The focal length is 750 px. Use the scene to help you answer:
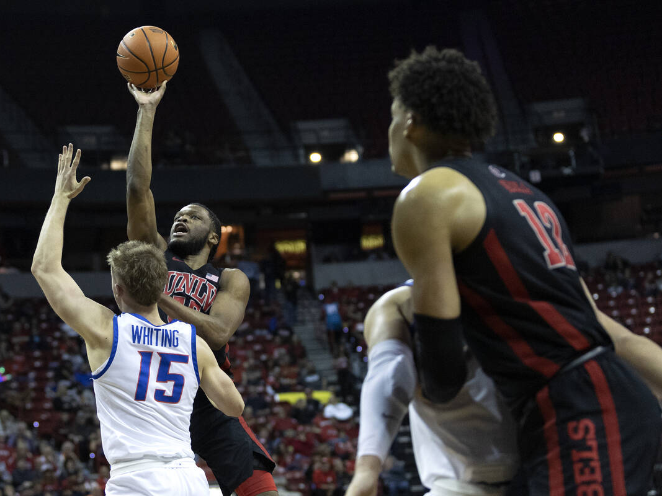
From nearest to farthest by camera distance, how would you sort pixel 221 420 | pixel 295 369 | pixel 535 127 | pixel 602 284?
pixel 221 420
pixel 295 369
pixel 602 284
pixel 535 127

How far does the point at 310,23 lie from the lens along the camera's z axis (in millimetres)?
26195

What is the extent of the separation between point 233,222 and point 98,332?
2142cm

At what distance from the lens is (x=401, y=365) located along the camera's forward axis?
2.05m

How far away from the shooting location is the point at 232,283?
177 inches

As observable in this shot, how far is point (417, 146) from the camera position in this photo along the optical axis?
7.41 feet

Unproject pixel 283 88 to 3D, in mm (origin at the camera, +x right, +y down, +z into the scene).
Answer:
(-1619, -5389, 25304)

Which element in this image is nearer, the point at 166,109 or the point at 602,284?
the point at 602,284

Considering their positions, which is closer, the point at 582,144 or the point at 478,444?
the point at 478,444

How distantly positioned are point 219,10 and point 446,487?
2571cm

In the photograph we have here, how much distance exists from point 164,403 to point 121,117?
2211 cm

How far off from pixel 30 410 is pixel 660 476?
10729 millimetres

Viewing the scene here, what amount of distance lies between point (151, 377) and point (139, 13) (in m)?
24.0

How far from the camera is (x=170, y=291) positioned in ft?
14.3

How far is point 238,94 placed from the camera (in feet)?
82.0

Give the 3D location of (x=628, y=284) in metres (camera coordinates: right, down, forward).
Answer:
(7.54, 0.94, 19.08)

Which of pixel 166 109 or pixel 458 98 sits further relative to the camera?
pixel 166 109

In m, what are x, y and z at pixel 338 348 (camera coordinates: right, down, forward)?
(0.17, 2.35, 17.46)

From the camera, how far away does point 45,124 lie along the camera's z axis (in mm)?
23040

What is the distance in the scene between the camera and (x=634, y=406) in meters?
2.03

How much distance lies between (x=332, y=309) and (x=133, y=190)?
14.3 m

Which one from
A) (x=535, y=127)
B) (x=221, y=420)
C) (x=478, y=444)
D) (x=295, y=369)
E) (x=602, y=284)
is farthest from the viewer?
(x=535, y=127)

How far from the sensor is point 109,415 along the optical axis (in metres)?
3.17
